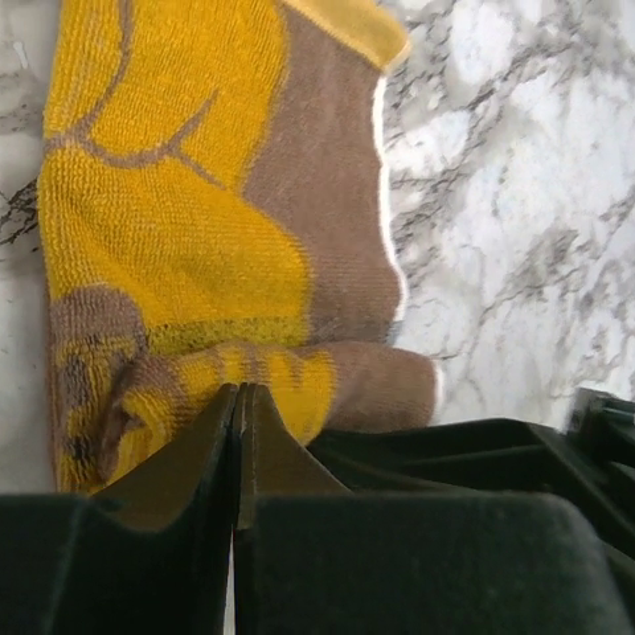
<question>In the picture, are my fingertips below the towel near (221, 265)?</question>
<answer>Yes.</answer>
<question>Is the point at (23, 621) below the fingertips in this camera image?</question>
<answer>Yes.</answer>
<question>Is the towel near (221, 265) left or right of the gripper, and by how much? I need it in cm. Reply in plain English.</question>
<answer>Roughly 0.6 centimeters to the left.</answer>
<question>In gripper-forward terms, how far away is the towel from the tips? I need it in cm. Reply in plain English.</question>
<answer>4.1 centimeters in the pointing direction.</answer>
